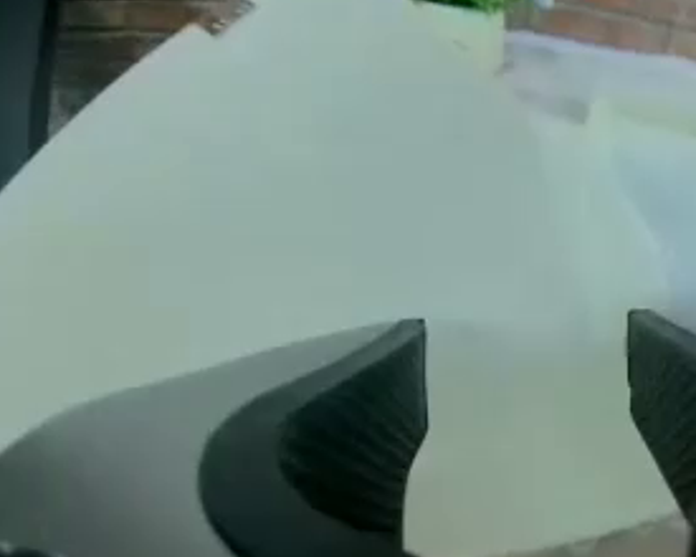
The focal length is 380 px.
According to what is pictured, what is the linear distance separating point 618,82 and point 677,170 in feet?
0.652

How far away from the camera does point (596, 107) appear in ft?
0.920

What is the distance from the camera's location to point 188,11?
0.552 meters

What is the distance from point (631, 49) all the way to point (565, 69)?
173 millimetres

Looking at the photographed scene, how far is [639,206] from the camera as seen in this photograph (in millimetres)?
244

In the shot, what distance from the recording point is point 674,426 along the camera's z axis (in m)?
0.066

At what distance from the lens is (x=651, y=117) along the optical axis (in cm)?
27.2

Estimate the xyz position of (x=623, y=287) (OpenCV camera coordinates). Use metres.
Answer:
(0.176, 0.018, 0.216)

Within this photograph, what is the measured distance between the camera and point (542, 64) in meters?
0.386

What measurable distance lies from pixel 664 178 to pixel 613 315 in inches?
6.31

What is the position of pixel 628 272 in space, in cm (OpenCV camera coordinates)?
(18.6, 0.8, 22.0)

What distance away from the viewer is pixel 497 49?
1.142ft

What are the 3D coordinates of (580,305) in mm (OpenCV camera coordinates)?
(139, 25, 215)

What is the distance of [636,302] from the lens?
8.22 inches

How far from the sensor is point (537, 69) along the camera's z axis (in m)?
0.379
